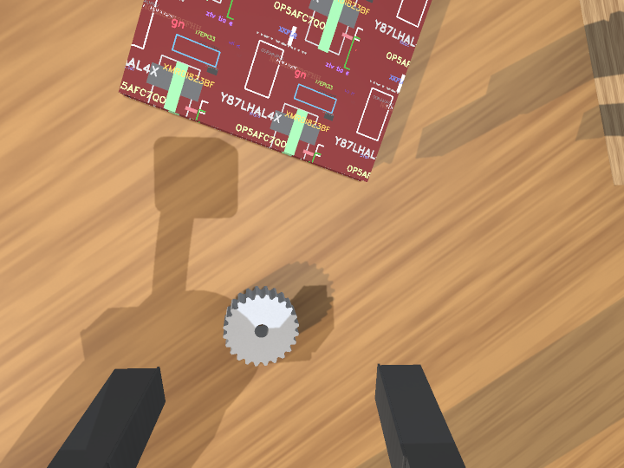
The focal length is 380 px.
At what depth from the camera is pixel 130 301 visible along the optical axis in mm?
188

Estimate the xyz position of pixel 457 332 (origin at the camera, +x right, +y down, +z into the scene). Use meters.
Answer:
(0.086, 0.059, 0.224)

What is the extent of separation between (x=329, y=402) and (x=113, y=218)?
15.3 centimetres

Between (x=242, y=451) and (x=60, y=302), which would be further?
(x=242, y=451)

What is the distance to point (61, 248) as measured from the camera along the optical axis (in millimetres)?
179

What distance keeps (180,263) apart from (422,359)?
0.148 metres

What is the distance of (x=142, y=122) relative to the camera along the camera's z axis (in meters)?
0.176

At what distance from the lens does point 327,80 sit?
0.577 ft

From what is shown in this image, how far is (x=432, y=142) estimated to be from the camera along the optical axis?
202 mm

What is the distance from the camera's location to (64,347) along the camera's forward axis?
0.612 ft

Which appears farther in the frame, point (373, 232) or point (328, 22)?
point (373, 232)

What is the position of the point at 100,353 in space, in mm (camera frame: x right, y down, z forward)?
(-107, 60, 190)

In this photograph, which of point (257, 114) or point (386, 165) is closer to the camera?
point (257, 114)

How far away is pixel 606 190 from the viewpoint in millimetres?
225

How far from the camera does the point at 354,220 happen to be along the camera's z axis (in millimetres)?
201

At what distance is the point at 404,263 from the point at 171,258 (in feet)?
0.408

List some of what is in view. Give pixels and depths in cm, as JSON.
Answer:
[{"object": "gear", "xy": [263, 336], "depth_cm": 18.9}]

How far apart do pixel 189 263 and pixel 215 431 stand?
0.316 feet
